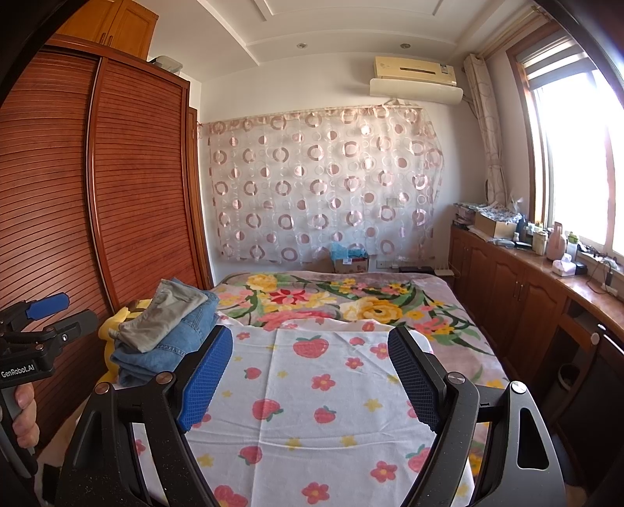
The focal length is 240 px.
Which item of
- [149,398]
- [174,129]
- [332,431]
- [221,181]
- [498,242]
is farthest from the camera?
[221,181]

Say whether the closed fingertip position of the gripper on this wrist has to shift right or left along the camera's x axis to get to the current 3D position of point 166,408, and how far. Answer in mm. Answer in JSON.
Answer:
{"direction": "left", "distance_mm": 46}

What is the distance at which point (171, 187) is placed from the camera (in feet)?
3.80

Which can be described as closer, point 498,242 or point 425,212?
point 498,242

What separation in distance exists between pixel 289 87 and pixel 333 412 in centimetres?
248.8

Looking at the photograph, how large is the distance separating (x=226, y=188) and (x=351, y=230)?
1.29m

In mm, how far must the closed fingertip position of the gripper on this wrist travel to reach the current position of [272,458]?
250

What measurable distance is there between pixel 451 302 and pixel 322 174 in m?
1.52

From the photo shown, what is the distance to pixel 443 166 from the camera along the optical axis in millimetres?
1852

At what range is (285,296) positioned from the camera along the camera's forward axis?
1328 mm

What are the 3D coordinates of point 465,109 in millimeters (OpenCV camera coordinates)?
(1519, -1537, 1609)

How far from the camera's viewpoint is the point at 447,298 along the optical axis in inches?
47.06

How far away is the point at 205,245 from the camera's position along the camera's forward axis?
2386 millimetres

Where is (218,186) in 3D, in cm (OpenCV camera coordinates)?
(-92.0, -80.4, 221.1)

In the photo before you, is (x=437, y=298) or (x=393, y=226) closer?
(x=437, y=298)

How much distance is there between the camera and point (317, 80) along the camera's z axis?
1.79 meters

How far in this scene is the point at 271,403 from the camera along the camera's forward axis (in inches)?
13.45

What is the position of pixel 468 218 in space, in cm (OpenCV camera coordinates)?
(139.1, -42.1, 176.2)

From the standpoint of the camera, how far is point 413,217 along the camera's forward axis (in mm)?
2034

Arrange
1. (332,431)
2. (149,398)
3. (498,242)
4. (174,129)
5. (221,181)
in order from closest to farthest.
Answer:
(149,398) < (332,431) < (174,129) < (498,242) < (221,181)

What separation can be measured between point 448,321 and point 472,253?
3.256 ft

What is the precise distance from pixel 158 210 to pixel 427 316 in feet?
4.84

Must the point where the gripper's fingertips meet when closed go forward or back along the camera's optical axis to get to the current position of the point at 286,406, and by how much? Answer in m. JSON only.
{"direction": "forward", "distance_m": 0.205}

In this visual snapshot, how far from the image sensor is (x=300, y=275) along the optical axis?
1.57m

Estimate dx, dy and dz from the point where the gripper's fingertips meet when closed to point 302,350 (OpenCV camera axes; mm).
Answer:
(-18, 139, 352)

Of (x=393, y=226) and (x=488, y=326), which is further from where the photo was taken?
(x=393, y=226)

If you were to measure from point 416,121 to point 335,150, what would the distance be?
0.83m
